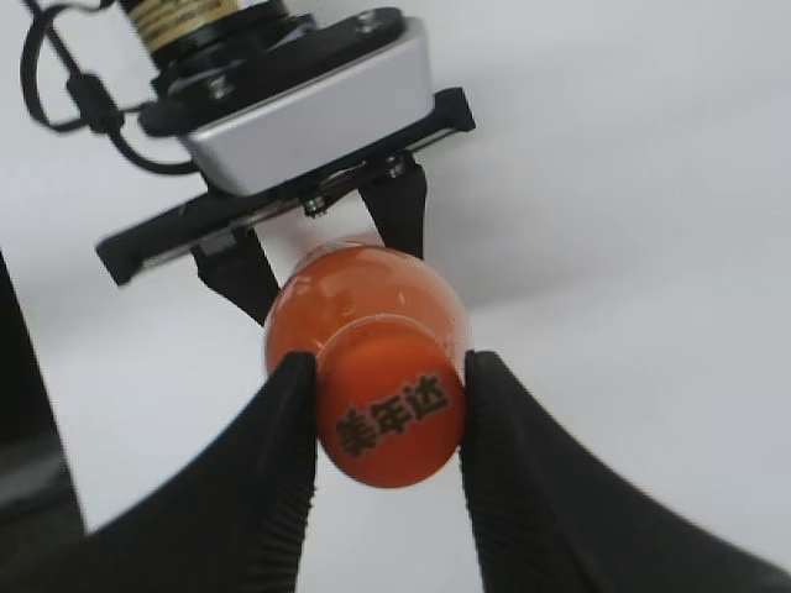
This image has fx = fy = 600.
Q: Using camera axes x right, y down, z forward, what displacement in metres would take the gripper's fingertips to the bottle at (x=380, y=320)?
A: (-0.003, -0.016, 0.006)
